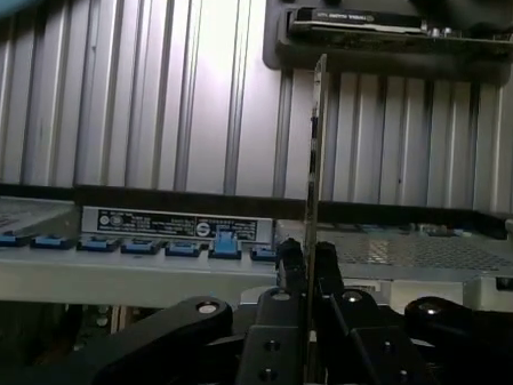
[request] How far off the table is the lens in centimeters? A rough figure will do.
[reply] 36 cm
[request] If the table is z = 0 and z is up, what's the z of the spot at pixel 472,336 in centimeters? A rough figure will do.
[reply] 27 cm
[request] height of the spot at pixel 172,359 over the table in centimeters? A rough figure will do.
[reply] 26 cm
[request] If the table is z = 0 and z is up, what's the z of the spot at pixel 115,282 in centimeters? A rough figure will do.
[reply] 17 cm
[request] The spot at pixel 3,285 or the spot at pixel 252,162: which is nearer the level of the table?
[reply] the spot at pixel 252,162
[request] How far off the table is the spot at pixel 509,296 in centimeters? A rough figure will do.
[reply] 15 cm
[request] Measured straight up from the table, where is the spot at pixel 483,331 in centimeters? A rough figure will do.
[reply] 27 cm
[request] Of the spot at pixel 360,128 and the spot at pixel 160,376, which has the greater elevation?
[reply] the spot at pixel 160,376
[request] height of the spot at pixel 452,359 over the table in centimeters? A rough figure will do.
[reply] 26 cm
